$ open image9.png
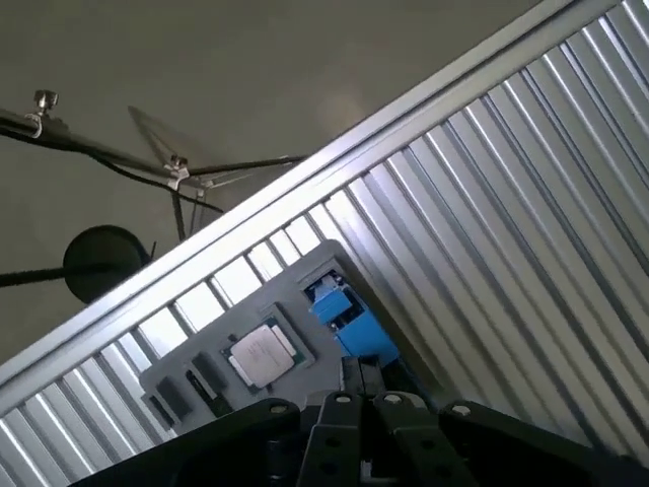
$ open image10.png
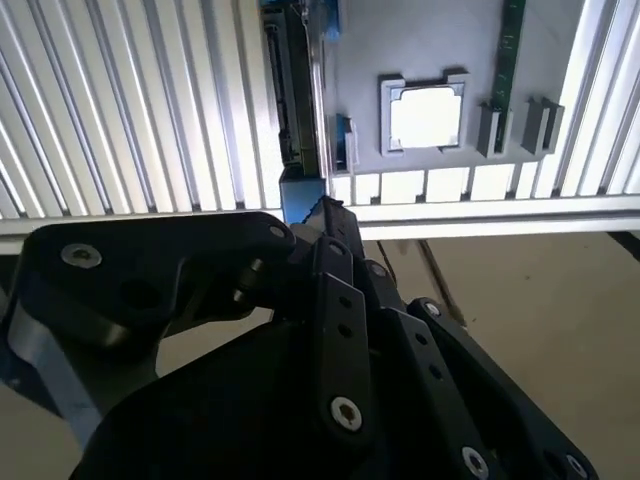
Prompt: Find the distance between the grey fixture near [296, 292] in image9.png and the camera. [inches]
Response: 13.4

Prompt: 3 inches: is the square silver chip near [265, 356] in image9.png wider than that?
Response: No.

